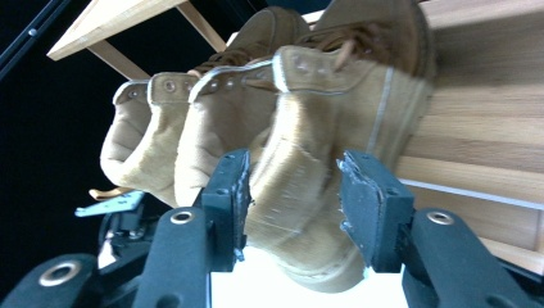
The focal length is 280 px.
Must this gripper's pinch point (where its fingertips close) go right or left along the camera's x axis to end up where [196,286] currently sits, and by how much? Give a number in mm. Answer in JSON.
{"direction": "left", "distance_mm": 22}

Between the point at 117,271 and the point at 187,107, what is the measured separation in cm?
18.4

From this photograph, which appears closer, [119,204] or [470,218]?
[470,218]

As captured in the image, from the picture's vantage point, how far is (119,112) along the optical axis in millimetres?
276

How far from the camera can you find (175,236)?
6.5 centimetres

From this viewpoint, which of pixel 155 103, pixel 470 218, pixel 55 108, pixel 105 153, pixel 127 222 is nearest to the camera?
pixel 155 103

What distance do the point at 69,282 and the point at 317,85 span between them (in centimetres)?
26.4

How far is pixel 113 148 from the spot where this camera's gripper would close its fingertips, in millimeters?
217

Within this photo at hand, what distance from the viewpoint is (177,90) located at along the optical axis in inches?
9.11

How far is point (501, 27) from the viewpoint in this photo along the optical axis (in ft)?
1.033

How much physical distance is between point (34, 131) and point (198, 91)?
76.3cm

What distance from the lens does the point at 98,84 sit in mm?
784

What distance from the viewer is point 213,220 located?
75 mm

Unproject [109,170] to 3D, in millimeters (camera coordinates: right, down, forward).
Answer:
(-141, 14, 242)

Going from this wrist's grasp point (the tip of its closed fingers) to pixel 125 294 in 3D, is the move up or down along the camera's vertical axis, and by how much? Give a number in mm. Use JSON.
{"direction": "down", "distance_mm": 25}

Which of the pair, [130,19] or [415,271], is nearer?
[415,271]

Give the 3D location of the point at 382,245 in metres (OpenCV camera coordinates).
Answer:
(0.030, 0.025, 0.076)

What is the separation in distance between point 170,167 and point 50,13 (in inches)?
29.22

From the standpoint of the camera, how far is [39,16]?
0.673 m

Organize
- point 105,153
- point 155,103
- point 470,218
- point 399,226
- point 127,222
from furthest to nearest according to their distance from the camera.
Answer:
point 127,222 → point 470,218 → point 105,153 → point 155,103 → point 399,226

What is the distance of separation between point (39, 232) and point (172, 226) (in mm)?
950

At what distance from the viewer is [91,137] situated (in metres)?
0.804

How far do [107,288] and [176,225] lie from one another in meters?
0.020

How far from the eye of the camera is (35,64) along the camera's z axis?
69.0cm

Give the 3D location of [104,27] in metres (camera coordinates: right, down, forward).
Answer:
(-0.125, -0.095, 0.208)

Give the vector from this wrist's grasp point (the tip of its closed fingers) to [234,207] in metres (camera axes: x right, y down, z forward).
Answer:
(-0.019, 0.008, -0.036)

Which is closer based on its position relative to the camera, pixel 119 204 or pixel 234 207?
pixel 234 207
